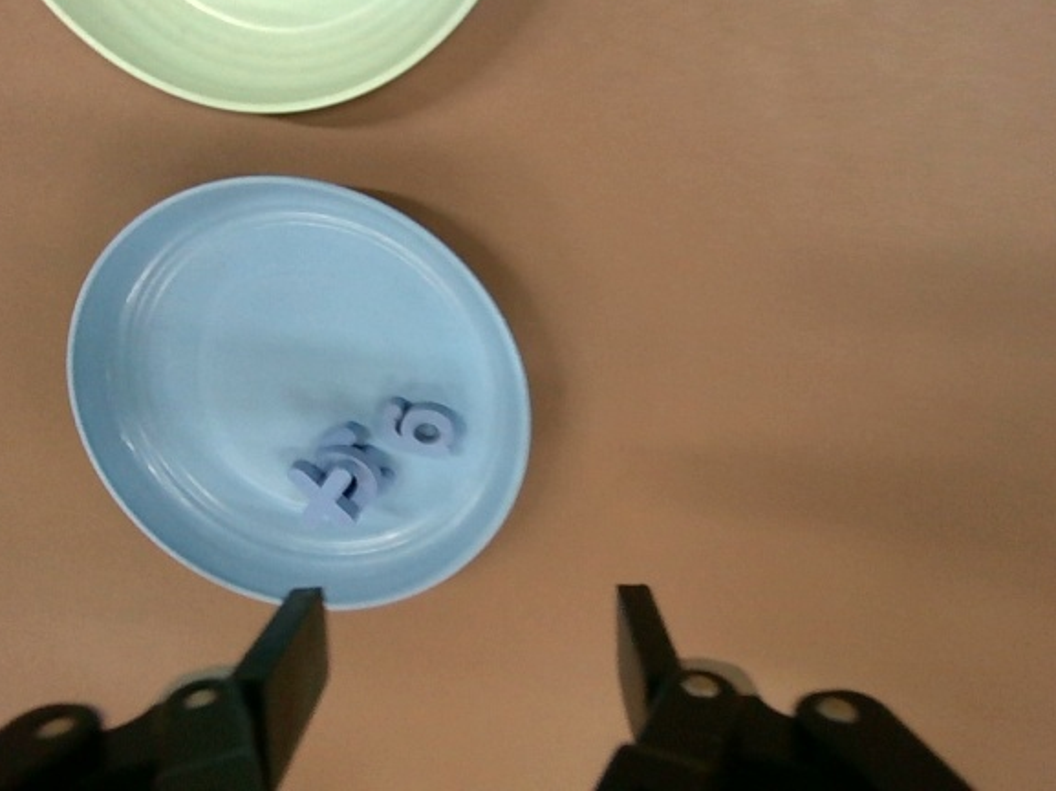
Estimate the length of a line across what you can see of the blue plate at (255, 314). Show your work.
True span ≈ 19.4 cm
Opposite edges: (130, 224), (466, 561)
Span in the image = √((466 − 130)² + (561 − 224)²) = 476 px
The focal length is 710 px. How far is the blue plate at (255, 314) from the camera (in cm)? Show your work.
Depth = focal length × true span ÷ span in the image = 710 × 19.4 ÷ 476 = 28.9 cm
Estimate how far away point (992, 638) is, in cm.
33.5
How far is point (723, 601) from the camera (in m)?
0.339
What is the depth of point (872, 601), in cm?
33.3
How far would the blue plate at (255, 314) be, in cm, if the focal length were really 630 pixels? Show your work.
Depth = focal length × true span ÷ span in the image = 630 × 19.4 ÷ 476 = 25.7 cm
